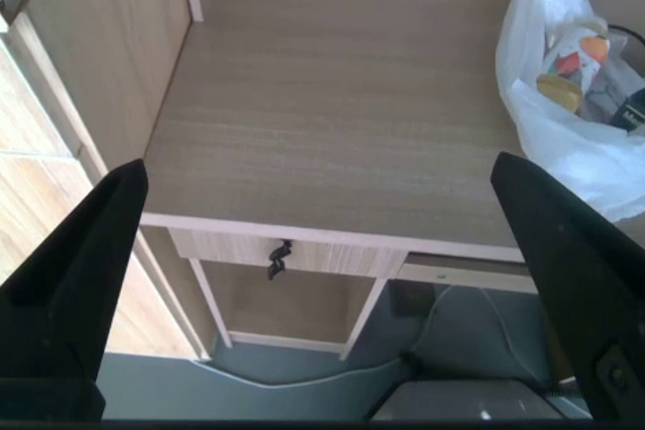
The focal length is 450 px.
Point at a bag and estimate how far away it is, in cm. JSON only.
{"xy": [619, 169], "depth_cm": 42.1}
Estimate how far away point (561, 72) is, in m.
0.522
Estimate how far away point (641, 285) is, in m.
0.083
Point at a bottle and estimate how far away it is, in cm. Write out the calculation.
Pixel: (575, 58)
Edges: (553, 47), (596, 70)
Span in the image = √((596 − 553)² + (70 − 47)²) = 49 px
Physical span ≈ 5.5 cm
Distance = focal length × physical span ÷ span in the image = 450 × 5.5 ÷ 49 = 50.5 cm
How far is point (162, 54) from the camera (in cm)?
55.0
